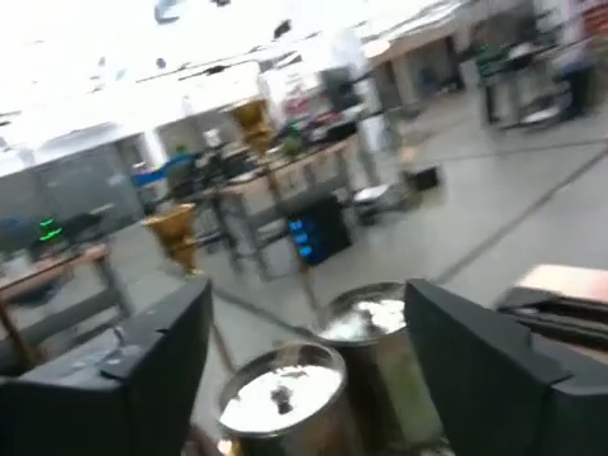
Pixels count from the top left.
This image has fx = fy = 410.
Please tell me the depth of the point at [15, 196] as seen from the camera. 143.3 in
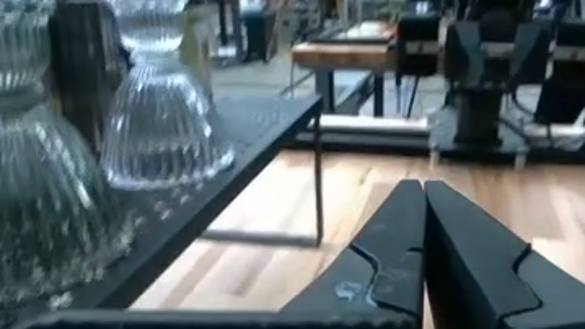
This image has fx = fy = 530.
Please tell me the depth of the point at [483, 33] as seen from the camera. 18.2 in
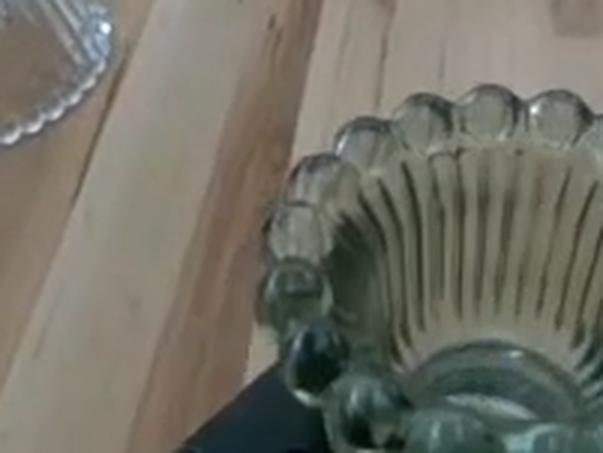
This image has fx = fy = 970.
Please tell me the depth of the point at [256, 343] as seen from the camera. 7.3 in
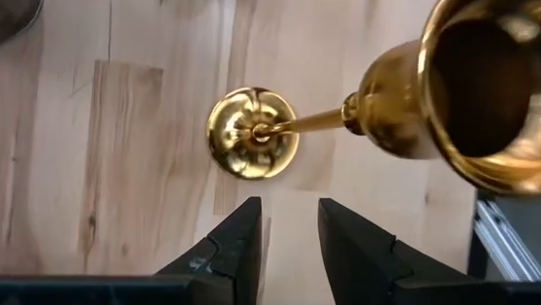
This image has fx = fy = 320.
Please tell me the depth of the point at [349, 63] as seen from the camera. 9.6 in
